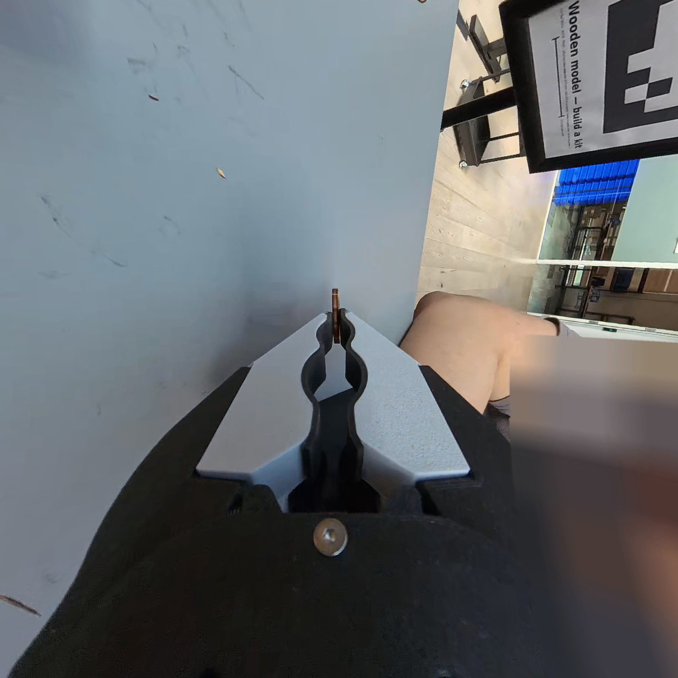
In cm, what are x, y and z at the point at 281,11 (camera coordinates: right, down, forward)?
(-2.4, -13.9, 12.0)

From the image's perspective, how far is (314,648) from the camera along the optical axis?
0.128 feet

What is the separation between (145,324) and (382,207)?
16.7 cm

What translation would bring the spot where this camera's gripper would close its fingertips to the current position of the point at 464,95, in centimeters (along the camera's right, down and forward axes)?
(74.8, -143.1, 153.6)

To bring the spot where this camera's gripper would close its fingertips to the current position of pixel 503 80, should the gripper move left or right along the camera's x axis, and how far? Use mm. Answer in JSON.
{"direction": "right", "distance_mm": 1183}

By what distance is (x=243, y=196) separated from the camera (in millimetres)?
125

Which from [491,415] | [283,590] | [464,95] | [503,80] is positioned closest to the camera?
[283,590]

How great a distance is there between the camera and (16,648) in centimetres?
9.9

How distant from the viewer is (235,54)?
0.364 ft

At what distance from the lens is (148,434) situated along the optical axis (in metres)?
0.116

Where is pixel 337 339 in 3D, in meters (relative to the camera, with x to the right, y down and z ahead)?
(-0.001, 0.000, 0.135)

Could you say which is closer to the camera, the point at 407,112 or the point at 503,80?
the point at 407,112

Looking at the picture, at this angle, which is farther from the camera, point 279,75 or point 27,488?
point 279,75

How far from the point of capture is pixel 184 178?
0.351 ft

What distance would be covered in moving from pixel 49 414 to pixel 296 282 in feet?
0.367

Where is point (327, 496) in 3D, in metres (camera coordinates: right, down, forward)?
(-0.008, 0.108, 0.195)

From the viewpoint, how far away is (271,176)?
133mm

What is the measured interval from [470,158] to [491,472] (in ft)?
7.397

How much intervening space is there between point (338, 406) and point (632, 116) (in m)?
0.520

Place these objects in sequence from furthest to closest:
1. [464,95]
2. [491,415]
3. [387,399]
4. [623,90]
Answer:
1. [464,95]
2. [623,90]
3. [491,415]
4. [387,399]

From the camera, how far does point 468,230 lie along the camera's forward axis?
2.261m

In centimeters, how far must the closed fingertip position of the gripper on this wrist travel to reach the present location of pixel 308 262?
3.5

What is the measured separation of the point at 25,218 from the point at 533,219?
4.978 metres

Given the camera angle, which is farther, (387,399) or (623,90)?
(623,90)

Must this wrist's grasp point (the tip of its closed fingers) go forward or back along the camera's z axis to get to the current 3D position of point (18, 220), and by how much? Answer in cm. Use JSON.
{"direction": "back", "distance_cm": 7.4}

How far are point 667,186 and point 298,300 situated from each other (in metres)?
5.845

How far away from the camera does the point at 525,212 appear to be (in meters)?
3.478
